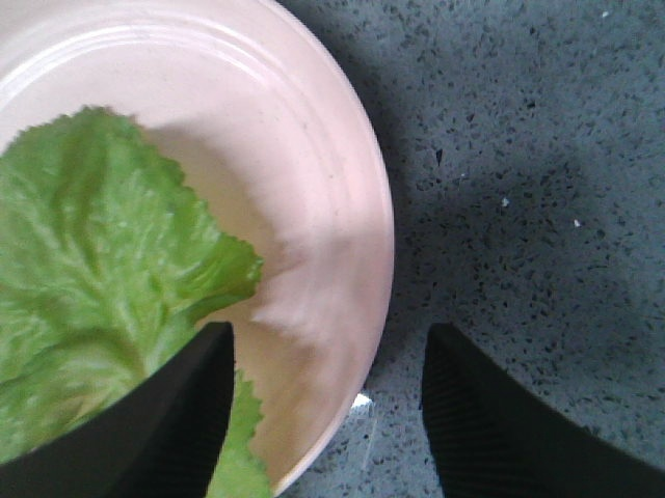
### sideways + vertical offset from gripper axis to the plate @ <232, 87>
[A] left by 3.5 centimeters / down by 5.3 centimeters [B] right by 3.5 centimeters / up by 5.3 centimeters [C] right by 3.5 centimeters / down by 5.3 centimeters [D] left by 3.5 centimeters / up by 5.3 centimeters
[D] left by 3.5 centimeters / up by 5.3 centimeters

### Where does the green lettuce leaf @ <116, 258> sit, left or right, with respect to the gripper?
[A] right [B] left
[B] left

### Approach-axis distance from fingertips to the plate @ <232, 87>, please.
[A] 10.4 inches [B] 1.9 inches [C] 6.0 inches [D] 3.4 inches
[D] 3.4 inches

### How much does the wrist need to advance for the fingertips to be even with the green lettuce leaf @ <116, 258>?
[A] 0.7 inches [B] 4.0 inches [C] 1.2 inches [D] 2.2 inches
[D] 2.2 inches

